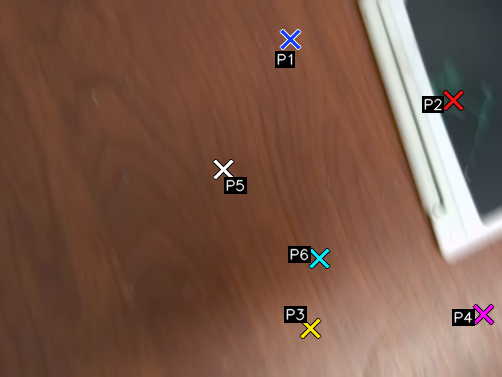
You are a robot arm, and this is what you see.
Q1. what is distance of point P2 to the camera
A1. Around 19.2 centimetres.

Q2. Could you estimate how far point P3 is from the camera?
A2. Around 19.8 centimetres.

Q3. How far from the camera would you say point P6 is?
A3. Around 19.7 centimetres.

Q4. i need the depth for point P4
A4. Around 19.3 centimetres.

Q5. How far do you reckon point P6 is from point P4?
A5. Around 7.8 centimetres.

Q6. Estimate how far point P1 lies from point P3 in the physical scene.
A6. Around 11.6 centimetres.

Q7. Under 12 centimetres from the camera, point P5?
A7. Nope.

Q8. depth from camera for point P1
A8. Around 19.9 centimetres.

